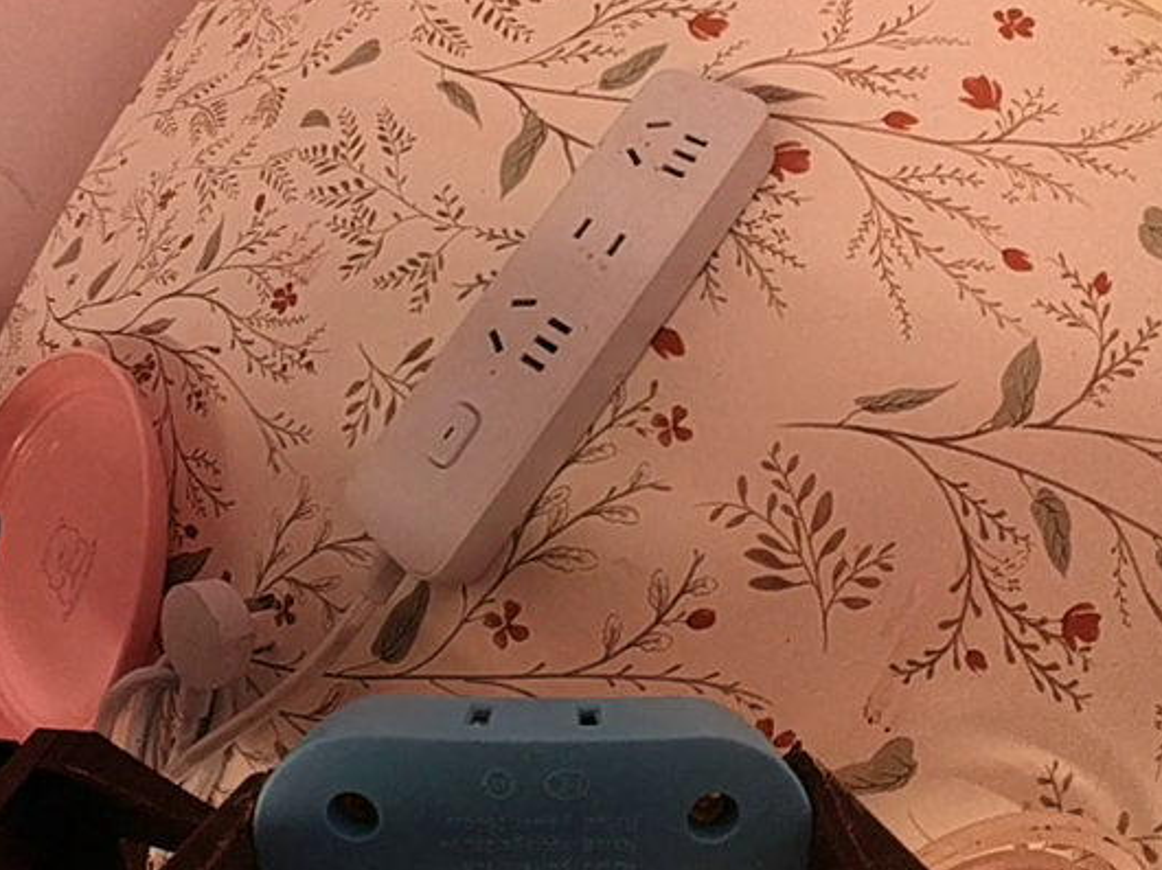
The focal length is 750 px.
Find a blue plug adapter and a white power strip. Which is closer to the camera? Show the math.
Blue plug adapter: at (435, 827), depth ≈ 7.2 cm
White power strip: at (566, 321), depth ≈ 20.5 cm
Compare the depths: 7.2 < 20.5
Answer: blue plug adapter
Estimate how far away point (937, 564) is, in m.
0.171
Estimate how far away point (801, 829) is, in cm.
7.3
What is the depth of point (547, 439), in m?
0.203
